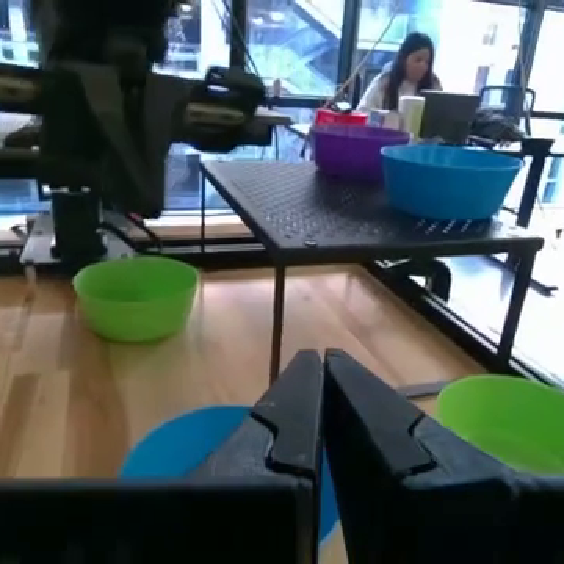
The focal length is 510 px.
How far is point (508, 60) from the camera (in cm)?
369.5
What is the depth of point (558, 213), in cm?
454.4
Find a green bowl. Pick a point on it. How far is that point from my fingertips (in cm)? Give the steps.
Where the fingertips would meet: pixel (325, 371), depth ≈ 10.9 cm
Green bowl: pixel (151, 279), depth ≈ 55.2 cm
Ahead = object depth - fingertip depth = 55.2 - 10.9 = 44.3 cm
Right of the fingertips ≈ -14.7 cm
Down from the fingertips ≈ -2.4 cm
Total distance = √(ahead² + right² + down²) = √(44.3² + (-14.7)² + (-2.4)²) = 46.7 cm
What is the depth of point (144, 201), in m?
0.252
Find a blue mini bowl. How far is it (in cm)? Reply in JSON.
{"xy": [185, 439], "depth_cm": 31.1}
